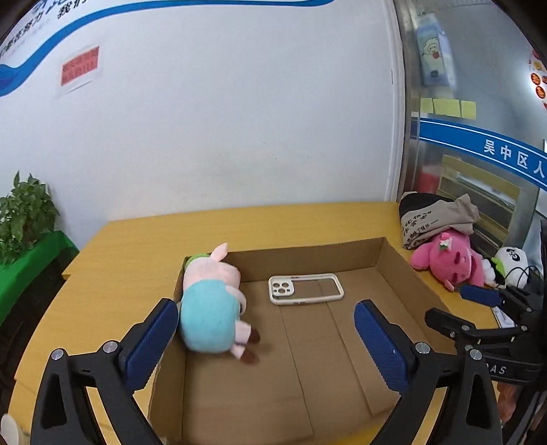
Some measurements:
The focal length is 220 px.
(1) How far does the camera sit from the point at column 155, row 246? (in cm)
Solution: 59.7 cm.
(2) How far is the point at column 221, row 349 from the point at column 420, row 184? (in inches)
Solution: 43.2 in.
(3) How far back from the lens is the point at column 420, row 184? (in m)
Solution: 0.908 m.
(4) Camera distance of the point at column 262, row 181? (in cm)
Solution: 85.9 cm.
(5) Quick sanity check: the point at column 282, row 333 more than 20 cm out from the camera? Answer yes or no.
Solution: Yes.
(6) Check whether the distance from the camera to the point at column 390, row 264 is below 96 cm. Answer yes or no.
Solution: Yes.
